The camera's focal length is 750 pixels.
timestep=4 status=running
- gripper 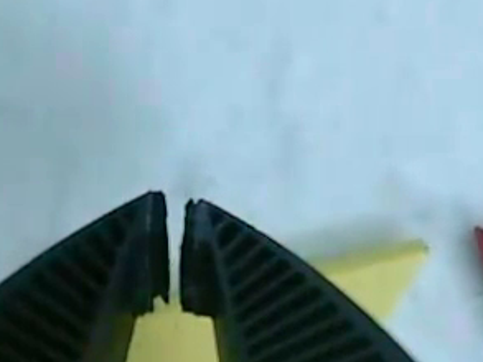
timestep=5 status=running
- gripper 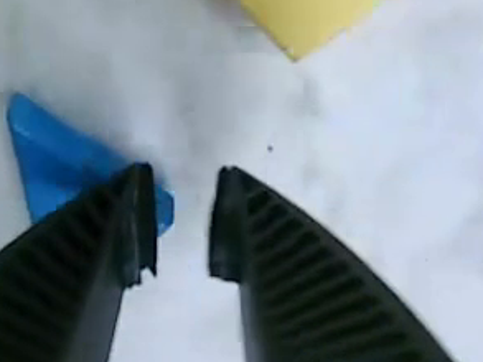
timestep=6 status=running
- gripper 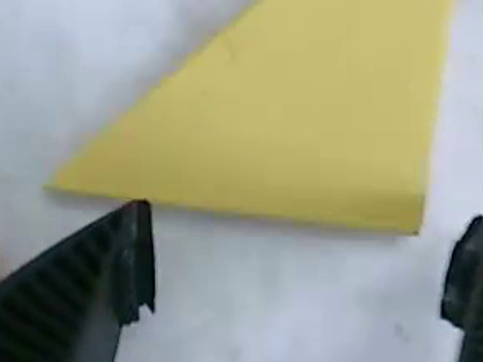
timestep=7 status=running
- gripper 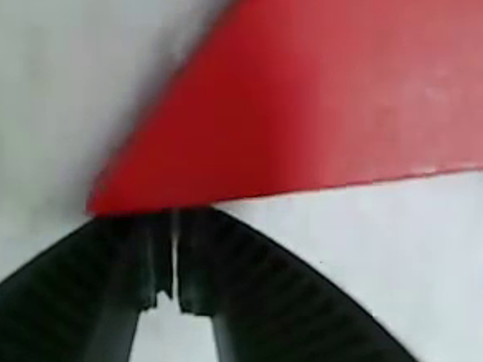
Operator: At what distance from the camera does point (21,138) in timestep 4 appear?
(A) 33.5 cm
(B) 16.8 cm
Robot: B
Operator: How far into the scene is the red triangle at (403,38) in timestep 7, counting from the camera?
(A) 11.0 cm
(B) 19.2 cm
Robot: A
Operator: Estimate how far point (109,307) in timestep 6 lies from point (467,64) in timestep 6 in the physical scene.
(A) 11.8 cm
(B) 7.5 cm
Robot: B
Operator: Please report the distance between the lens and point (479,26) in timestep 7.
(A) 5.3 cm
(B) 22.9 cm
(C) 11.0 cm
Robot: C
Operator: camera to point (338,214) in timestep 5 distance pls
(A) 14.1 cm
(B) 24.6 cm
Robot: A
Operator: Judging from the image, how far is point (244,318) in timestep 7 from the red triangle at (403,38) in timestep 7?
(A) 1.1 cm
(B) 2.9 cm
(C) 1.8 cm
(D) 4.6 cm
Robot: D
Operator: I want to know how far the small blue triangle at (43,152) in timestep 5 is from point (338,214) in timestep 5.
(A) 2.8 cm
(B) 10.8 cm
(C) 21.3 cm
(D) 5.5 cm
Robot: D
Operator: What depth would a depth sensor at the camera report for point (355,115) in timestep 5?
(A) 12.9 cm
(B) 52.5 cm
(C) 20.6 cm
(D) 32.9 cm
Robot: A
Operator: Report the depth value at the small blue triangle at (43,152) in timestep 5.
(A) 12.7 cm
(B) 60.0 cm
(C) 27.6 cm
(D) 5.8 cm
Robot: A
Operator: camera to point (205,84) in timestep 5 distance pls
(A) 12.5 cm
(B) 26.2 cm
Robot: A
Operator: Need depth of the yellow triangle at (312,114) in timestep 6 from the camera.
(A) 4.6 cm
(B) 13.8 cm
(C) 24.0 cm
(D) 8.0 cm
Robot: B
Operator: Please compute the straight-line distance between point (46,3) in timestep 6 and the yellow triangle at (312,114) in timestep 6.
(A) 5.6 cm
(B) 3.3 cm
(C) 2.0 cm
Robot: A
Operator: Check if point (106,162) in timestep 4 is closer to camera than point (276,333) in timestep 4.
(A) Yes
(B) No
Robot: B
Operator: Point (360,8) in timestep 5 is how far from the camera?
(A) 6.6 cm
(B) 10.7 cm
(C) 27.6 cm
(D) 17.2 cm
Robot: B
